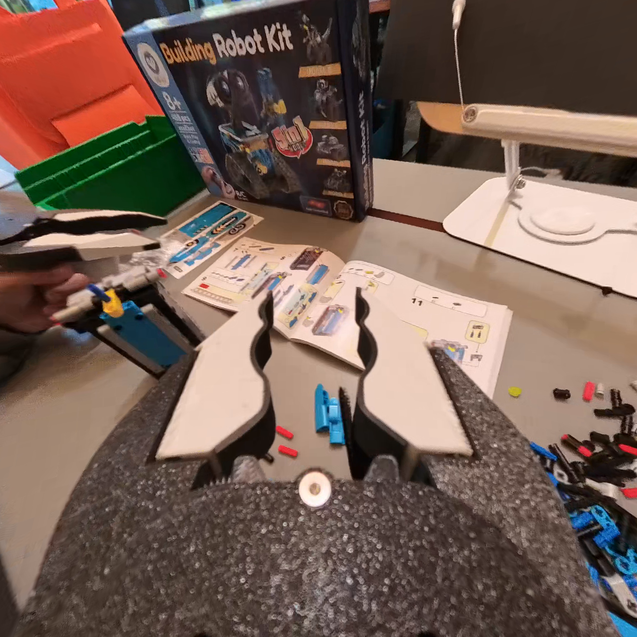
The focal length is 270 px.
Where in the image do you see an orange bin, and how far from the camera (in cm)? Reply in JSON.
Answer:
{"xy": [69, 69], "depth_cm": 47.9}

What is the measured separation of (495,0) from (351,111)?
0.13 m

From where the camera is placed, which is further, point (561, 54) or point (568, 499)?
point (561, 54)

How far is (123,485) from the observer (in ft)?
0.18

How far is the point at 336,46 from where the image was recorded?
24.2cm

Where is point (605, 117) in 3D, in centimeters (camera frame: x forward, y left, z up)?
(18.8, -20.2, 14.2)

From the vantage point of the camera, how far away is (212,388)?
0.254 feet

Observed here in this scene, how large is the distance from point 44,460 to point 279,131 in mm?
427

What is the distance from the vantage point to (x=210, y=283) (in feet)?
1.17

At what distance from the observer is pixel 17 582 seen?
0.19 meters

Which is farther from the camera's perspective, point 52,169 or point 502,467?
point 52,169

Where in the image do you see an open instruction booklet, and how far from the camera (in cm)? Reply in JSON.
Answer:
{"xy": [310, 268], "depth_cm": 32.1}

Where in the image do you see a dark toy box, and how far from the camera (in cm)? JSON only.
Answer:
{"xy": [258, 103], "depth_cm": 32.3}

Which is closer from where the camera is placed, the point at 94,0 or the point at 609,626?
the point at 609,626

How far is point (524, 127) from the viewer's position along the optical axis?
0.710 feet

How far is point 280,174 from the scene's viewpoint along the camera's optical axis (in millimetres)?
396

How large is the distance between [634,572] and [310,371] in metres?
0.23

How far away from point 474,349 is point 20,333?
47.5 centimetres

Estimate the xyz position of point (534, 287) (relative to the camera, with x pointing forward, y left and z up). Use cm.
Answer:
(27.8, -22.5, 3.2)

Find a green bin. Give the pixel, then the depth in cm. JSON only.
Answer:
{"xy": [103, 172], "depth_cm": 39.9}

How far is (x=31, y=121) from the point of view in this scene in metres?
0.47
